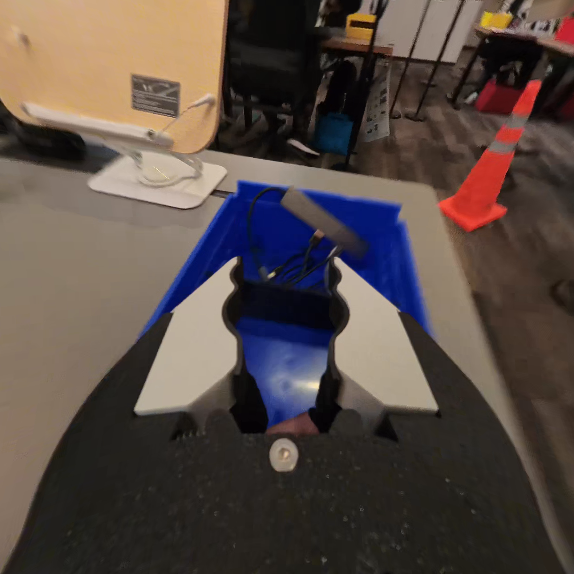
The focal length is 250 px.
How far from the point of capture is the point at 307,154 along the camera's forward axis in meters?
2.048

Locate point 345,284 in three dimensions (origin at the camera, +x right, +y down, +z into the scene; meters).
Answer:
(0.026, -0.001, 0.107)

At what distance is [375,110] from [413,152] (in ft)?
1.935

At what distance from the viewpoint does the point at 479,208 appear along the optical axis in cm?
150.7

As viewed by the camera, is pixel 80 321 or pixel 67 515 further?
pixel 80 321

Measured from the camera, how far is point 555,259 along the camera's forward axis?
1420mm

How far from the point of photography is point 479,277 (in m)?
1.300

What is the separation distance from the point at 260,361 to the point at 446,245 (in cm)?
36.9

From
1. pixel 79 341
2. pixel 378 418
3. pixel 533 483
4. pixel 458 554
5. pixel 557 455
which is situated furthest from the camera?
pixel 557 455

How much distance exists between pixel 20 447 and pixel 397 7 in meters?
6.403

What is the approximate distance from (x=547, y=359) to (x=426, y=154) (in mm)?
1951

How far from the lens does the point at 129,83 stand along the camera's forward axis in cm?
32.5

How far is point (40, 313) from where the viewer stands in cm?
30.1

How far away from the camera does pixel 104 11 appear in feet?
0.994

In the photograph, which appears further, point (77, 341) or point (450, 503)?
point (77, 341)

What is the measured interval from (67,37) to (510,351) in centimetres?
153.8

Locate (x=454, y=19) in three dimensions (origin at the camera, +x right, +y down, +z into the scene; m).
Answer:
(1.558, -2.485, 2.254)

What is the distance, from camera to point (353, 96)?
5.881ft

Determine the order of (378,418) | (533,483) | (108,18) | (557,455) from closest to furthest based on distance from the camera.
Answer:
(378,418) < (533,483) < (108,18) < (557,455)

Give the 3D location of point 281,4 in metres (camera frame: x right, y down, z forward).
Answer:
(-0.026, -1.360, 1.175)

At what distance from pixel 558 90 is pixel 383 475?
17.119 ft

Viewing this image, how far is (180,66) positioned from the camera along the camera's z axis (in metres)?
0.309

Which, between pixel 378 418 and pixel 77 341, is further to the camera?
pixel 77 341
